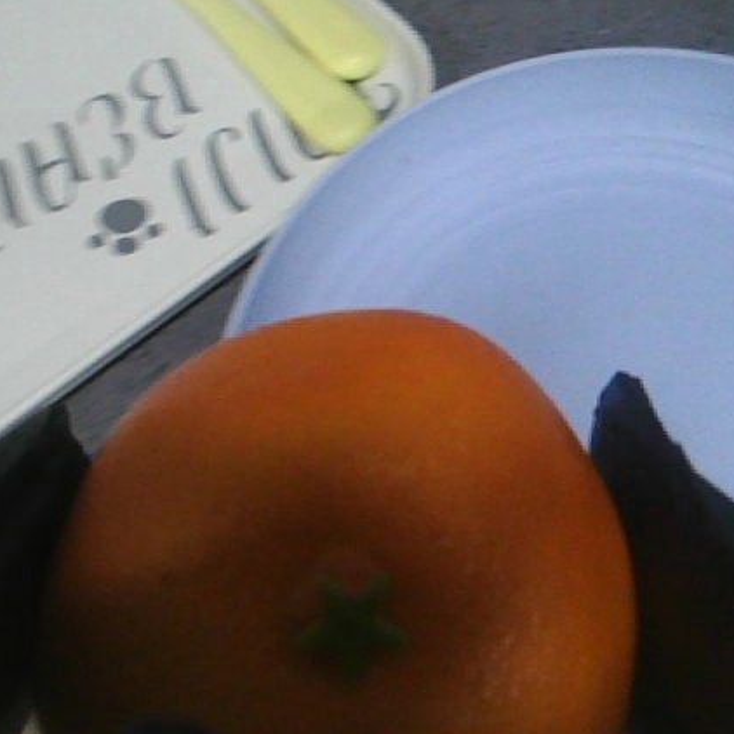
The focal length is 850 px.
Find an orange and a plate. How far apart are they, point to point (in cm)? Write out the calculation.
Orange: pixel (343, 538), depth ~ 8.4 cm
Plate: pixel (682, 218), depth ~ 25.0 cm
Offset across the image ~ 10.6 cm
Depth offset = 25.0 - 8.4 = 16.6 cm
Distance = sqrt(offset across the image**2 + depth offset**2) = sqrt(10.6**2 + 16.6**2) = 19.7 cm
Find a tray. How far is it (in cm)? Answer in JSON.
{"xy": [40, 160], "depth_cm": 27.0}
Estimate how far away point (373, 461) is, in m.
0.087
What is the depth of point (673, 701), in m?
0.089
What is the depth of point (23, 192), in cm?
26.4
